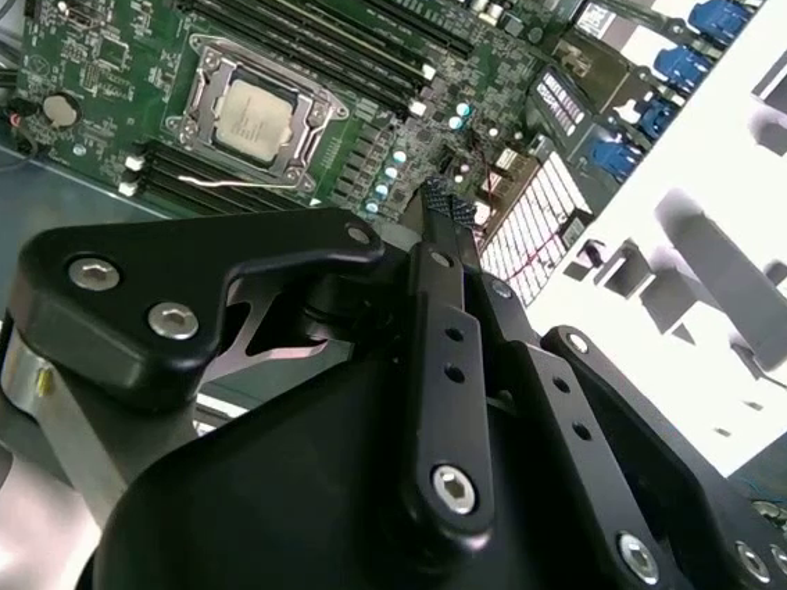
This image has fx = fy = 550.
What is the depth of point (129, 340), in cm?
6.7
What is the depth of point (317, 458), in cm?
6.8
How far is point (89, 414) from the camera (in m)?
0.07
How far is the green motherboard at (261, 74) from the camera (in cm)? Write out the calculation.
Actual span ≈ 31.9 cm
Endpoints: (20, 74), (539, 74)
Span in pixels = 539 - 20 = 519 px
Distance = focal length × actual span / span in pixels = 550 × 31.9 / 519 = 33.8 cm
